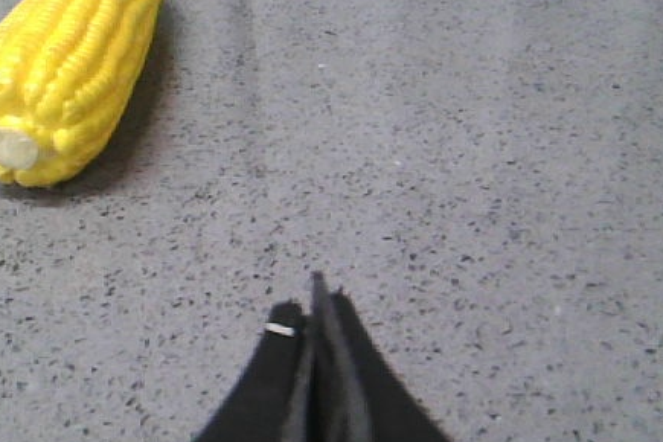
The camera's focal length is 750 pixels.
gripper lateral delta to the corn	8 cm to the left.
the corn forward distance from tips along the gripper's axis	13 cm.
